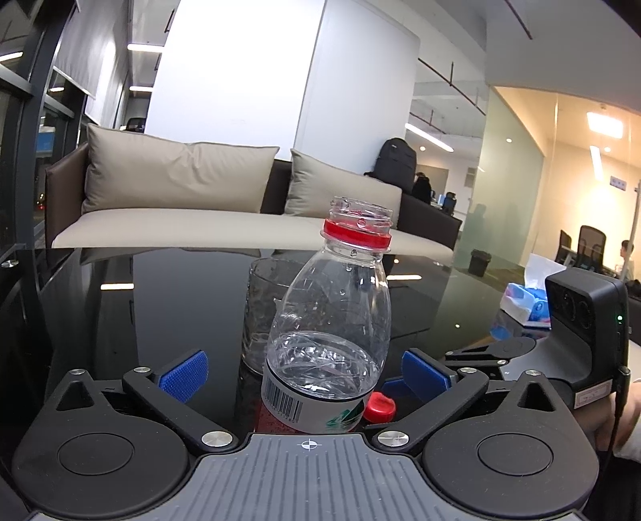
[INFO] point [541, 320] depth (from camera): 0.5 m
[INFO] point [388, 87] depth: 1.7 m
[INFO] point [395, 98] depth from viewpoint: 1.8 m
[INFO] point [174, 370] depth estimate: 0.1 m
[INFO] point [446, 166] vs point [386, 305] nearer camera: point [386, 305]
[INFO] point [477, 134] z-depth: 3.8 m
